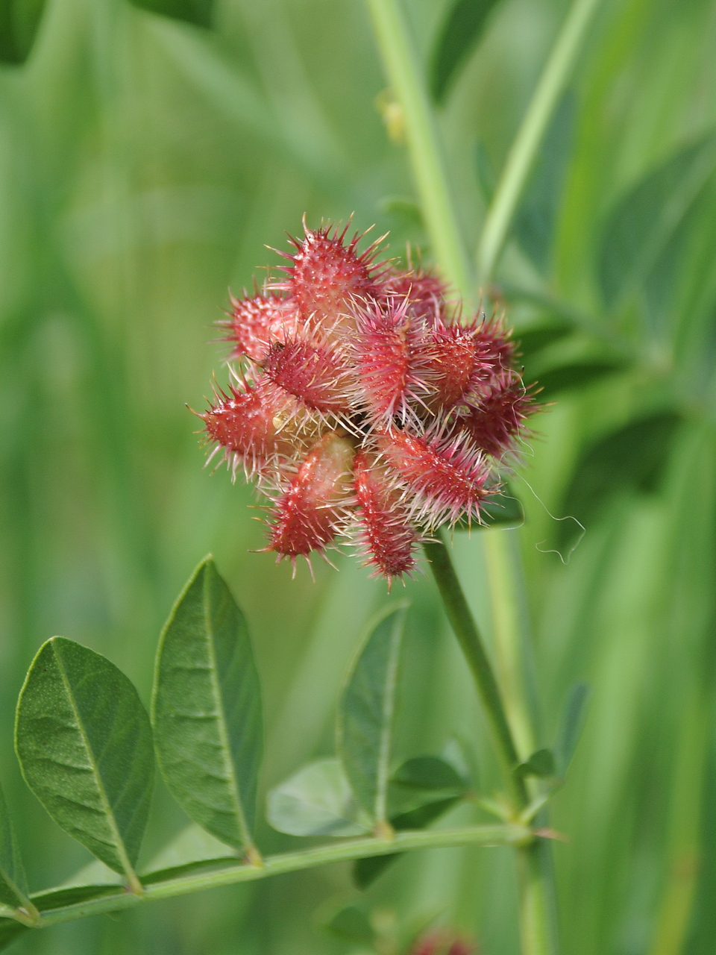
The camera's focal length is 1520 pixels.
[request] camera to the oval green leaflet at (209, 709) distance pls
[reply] 13.9 centimeters
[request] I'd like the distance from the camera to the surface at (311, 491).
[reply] 12.5 centimeters
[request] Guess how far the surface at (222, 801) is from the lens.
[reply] 14.3 centimeters
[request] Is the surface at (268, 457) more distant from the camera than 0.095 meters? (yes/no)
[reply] Yes
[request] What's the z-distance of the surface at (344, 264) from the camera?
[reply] 12.9 centimeters
